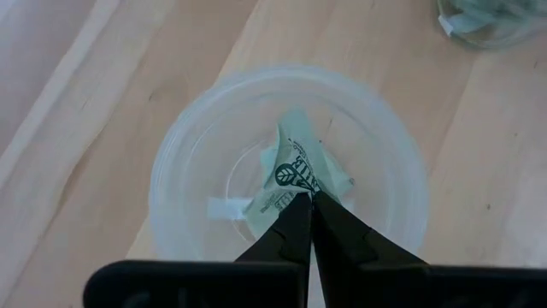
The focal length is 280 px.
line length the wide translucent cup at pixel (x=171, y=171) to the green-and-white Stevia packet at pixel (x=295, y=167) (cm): 4.9
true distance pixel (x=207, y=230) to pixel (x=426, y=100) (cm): 15.1
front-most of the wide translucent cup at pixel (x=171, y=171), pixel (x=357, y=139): wide translucent cup at pixel (x=171, y=171)
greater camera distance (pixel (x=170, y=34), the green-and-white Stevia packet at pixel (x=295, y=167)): pixel (x=170, y=34)
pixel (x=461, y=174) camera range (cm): 16.2
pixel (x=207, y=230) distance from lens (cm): 15.0
